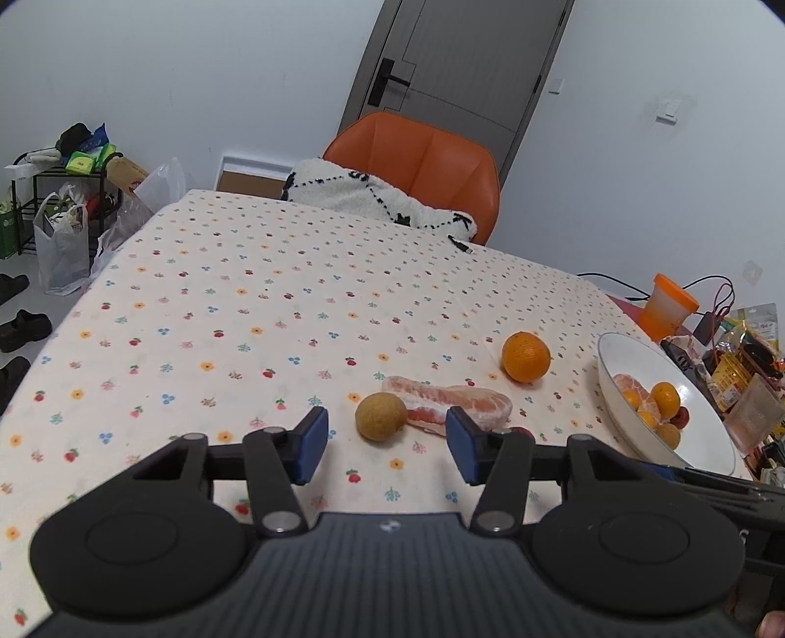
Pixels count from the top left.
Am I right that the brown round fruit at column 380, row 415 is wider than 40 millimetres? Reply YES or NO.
NO
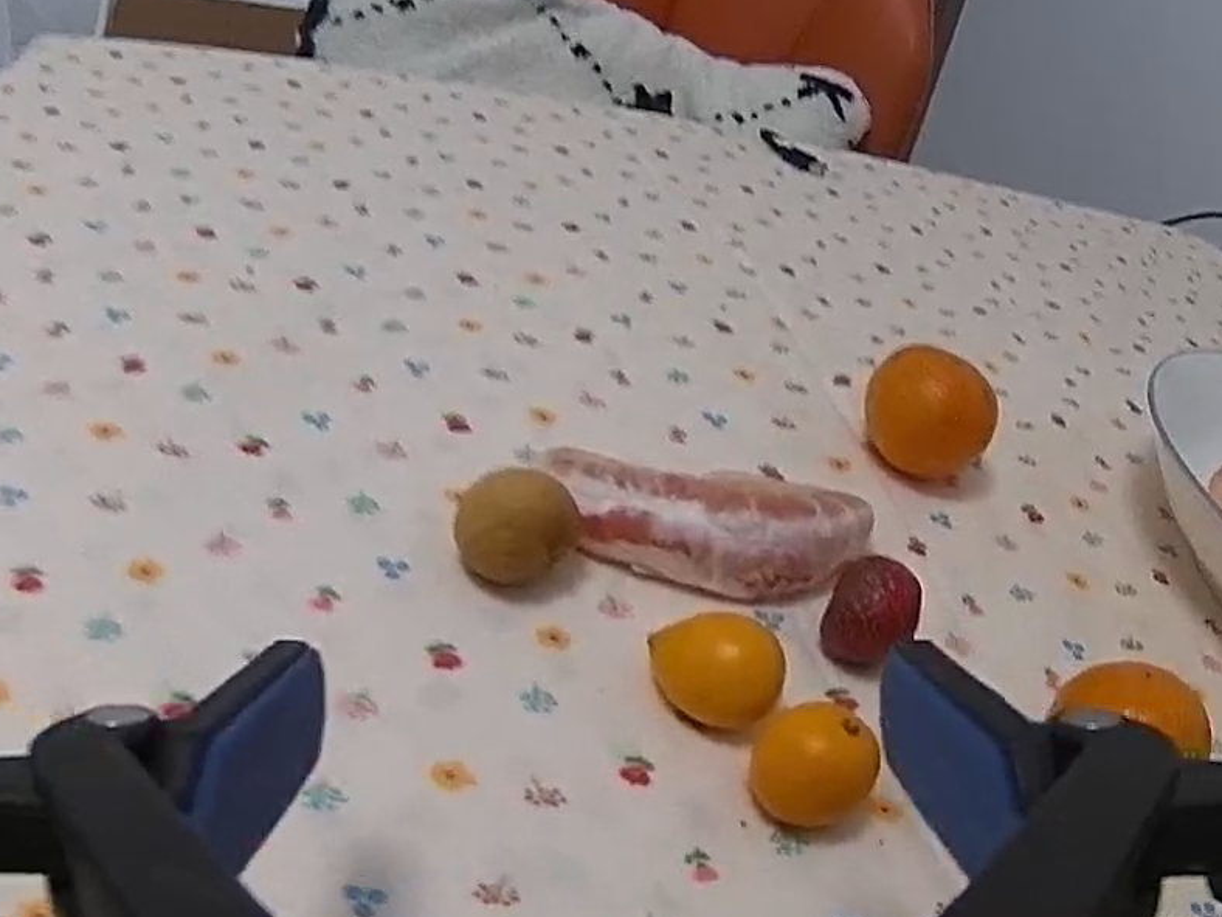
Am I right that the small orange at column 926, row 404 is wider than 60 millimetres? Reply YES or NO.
NO
